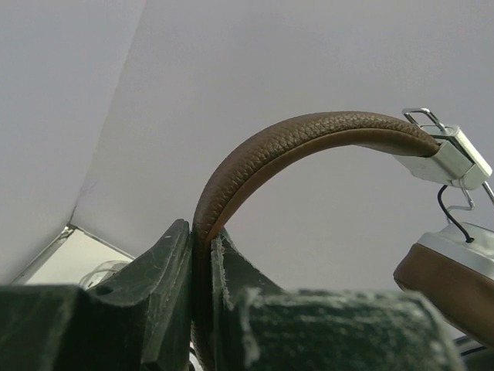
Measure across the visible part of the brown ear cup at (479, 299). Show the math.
Physical span ≈ 2.6 cm
Opposite edges: (462, 330), (491, 279)
Span in the image = √((491 − 462)² + (330 − 279)²) = 59 px
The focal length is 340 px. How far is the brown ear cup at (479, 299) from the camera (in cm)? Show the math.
Depth = focal length × physical span / span in the image = 340 × 2.6 / 59 = 15.0 cm
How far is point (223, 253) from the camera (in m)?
0.102
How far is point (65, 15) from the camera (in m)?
0.439
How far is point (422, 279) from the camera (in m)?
0.161
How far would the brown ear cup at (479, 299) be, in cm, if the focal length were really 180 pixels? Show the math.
Depth = focal length × physical span / span in the image = 180 × 2.6 / 59 = 7.9 cm
